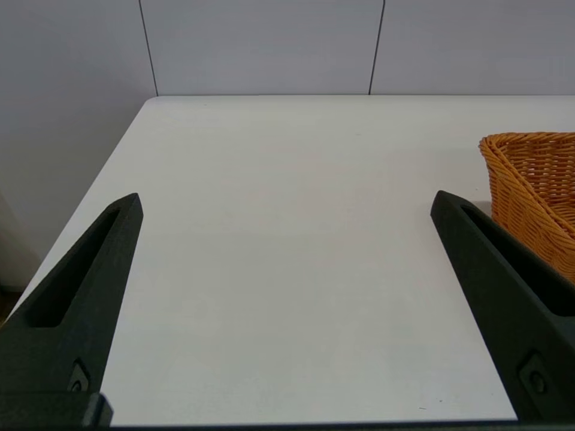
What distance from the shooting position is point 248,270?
1.255 feet

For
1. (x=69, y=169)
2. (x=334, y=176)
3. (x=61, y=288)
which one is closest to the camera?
(x=61, y=288)

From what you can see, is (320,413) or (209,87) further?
(209,87)

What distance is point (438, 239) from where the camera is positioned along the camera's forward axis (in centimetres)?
43.3

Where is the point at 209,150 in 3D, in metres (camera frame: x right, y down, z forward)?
(-0.112, -0.093, 0.548)

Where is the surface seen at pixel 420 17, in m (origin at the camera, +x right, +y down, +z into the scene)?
(0.213, -0.320, 0.636)

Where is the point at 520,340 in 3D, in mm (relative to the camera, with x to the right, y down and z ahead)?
(51, 27, 86)

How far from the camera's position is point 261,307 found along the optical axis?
350 mm

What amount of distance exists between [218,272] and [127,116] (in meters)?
0.470

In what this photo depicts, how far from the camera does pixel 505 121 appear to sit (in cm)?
66.0

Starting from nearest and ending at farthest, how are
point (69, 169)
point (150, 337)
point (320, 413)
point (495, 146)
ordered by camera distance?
1. point (320, 413)
2. point (150, 337)
3. point (495, 146)
4. point (69, 169)

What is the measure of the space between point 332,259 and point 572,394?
1.081ft

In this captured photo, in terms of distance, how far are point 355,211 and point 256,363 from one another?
223mm

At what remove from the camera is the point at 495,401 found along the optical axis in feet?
0.977

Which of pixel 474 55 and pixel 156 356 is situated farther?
pixel 474 55

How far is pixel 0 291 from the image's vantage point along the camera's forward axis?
101.9 centimetres

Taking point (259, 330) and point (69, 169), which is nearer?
point (259, 330)

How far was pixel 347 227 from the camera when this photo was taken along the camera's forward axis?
440 millimetres

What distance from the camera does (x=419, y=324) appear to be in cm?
34.7

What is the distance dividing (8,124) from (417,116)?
2.446ft

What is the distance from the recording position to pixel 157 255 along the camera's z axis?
1.280ft

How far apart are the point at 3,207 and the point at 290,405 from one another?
85.7 centimetres

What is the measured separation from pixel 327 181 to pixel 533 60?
1.565ft
